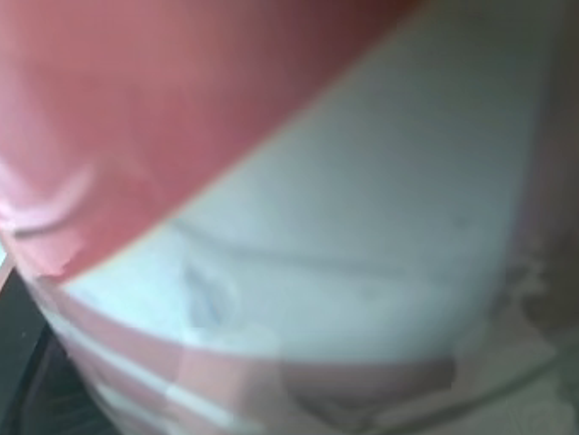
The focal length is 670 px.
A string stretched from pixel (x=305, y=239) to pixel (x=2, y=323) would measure 37 mm.
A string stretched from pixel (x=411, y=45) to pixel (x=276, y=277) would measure 22 mm.
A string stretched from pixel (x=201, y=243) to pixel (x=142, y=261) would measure 7 mm.
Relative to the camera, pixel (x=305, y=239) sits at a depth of 51 mm.
